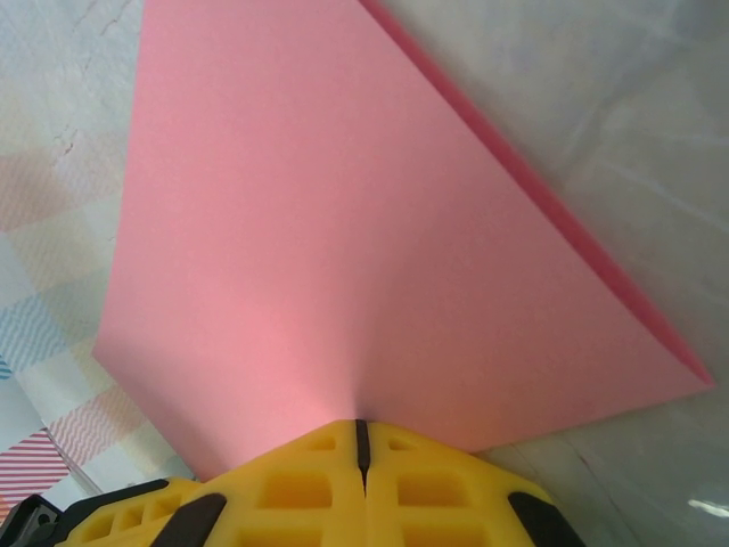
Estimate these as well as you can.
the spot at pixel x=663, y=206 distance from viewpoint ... 1.7 in
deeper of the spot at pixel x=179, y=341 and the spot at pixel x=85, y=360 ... the spot at pixel x=85, y=360
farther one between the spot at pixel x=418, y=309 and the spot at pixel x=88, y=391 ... the spot at pixel x=88, y=391
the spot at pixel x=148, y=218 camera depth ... 4.5 in
